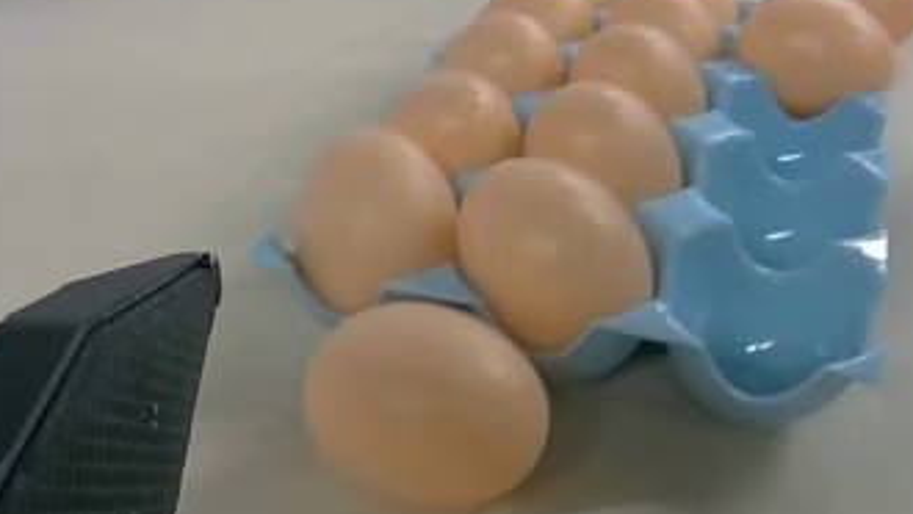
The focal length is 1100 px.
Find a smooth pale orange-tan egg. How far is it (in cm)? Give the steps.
Pixel: (551, 250)
Opposite edges: (500, 164), (594, 324)
Span in pixels = sqrt((594 - 500)**2 + (324 - 164)**2) = 186 px
Actual span ~ 4.2 cm
Depth = focal length * actual span / span in pixels = 1100 * 4.2 / 186 = 24.8 cm
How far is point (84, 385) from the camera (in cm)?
7.2
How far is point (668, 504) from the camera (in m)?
0.21
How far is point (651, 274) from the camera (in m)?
0.24
